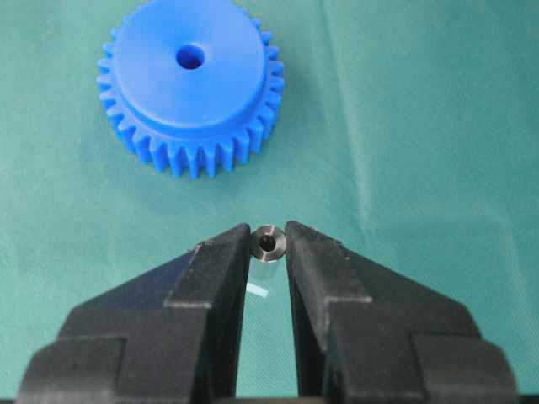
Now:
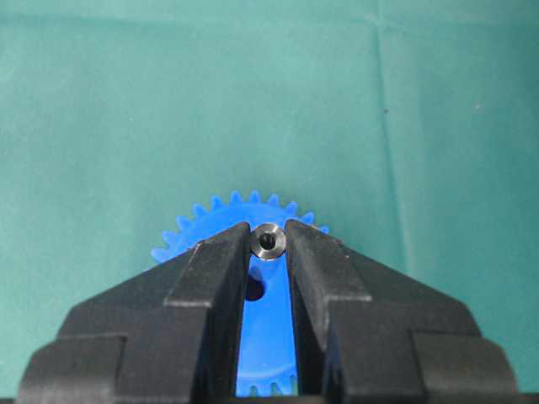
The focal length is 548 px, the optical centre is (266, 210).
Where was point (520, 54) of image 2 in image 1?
out of view
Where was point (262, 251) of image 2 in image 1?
moved
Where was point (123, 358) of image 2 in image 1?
on the gripper
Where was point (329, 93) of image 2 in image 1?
out of view
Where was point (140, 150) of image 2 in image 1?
out of view
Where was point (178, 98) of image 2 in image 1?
out of view
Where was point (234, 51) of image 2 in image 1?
out of view
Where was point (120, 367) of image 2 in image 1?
on the gripper
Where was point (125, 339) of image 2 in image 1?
on the gripper
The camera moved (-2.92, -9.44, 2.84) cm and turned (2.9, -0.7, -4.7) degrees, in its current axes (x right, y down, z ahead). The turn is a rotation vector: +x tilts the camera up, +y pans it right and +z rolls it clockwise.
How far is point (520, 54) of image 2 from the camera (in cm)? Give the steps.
Match in image 1: out of view, so can't triangulate
Depth by eye: about 29.6 cm
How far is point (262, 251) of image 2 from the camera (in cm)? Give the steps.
Match in image 1: it moved, so can't triangulate
Depth by eye: about 16.2 cm
